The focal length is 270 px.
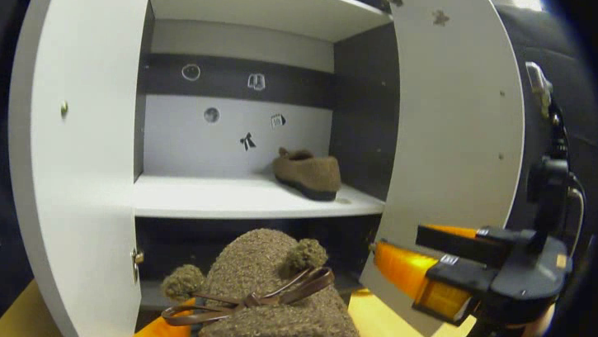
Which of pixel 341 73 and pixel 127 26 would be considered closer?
pixel 127 26

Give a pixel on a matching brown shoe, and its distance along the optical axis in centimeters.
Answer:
[308,172], 49.2 centimeters

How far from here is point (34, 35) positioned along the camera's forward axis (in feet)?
0.200

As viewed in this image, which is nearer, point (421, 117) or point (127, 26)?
point (127, 26)

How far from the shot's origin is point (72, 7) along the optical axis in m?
0.083

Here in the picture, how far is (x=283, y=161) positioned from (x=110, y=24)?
1.499 feet

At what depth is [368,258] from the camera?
52.2 centimetres

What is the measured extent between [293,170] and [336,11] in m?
0.405

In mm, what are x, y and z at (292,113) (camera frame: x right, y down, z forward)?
(-12, -160, 676)

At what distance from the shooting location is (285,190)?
0.542 m

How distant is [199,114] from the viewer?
58.0cm

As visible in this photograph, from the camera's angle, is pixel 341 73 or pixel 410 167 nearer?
pixel 410 167

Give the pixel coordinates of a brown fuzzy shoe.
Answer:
(271, 291)

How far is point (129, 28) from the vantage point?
0.218 metres

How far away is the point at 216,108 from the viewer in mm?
594

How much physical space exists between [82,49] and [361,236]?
58.7 cm

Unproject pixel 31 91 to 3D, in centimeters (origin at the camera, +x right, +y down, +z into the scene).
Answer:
(-11.6, -4.4, 6.8)

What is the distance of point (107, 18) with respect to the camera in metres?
0.144

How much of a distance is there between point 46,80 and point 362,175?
23.32 inches
